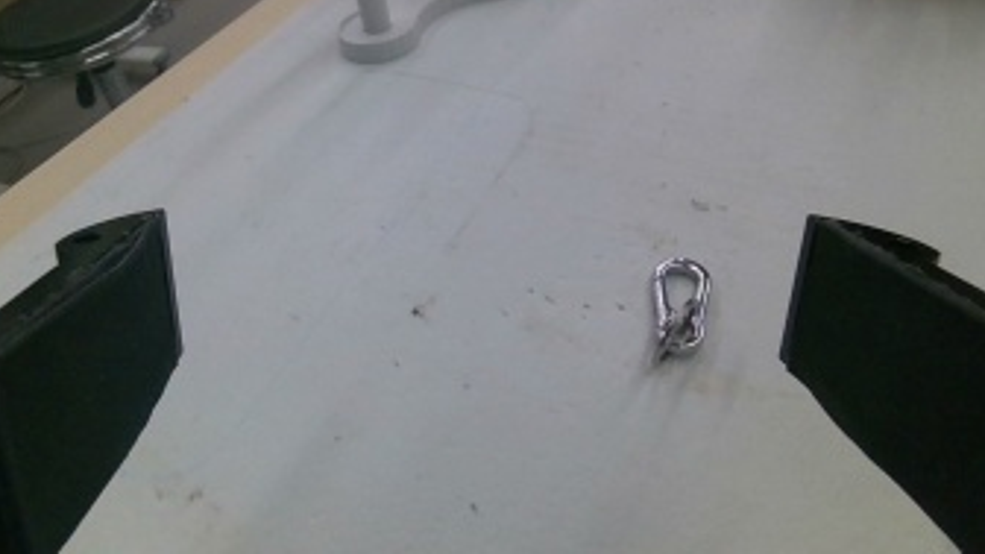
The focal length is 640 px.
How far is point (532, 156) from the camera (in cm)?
35.3
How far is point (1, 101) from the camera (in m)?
1.884
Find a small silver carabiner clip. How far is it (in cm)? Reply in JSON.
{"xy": [681, 320], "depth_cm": 26.4}
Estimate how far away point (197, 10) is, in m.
2.158
